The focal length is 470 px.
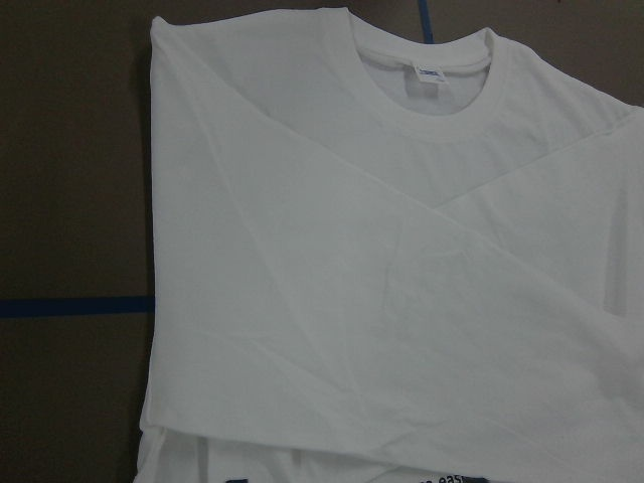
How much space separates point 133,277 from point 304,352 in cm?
11.9

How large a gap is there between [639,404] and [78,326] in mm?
436

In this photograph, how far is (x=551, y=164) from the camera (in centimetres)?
44.1

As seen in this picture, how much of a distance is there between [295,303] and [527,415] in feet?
0.653

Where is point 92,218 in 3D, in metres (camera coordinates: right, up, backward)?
(-0.142, 0.016, -0.288)

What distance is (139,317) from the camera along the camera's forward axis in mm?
283

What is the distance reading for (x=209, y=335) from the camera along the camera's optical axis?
29.3 cm

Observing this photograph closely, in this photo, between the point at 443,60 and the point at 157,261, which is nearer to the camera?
the point at 157,261

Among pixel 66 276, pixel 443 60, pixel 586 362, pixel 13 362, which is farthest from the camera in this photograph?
pixel 443 60

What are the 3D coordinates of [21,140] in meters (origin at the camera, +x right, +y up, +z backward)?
(-0.185, 0.064, -0.286)

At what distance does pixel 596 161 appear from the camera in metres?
0.462

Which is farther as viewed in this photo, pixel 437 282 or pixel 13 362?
pixel 437 282

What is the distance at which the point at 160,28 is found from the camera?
33.9 centimetres

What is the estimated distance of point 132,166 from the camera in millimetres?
306

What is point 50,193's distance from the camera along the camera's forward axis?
0.931ft

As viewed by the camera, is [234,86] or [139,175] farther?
[234,86]

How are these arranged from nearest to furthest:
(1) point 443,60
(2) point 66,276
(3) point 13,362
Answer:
(3) point 13,362
(2) point 66,276
(1) point 443,60

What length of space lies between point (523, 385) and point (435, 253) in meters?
0.122

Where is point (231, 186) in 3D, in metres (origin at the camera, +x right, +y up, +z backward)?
(-0.063, 0.040, -0.325)

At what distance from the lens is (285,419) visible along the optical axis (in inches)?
11.61

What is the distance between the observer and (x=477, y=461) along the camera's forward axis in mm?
330

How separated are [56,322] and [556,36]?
0.538 metres

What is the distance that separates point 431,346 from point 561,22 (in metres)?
0.403
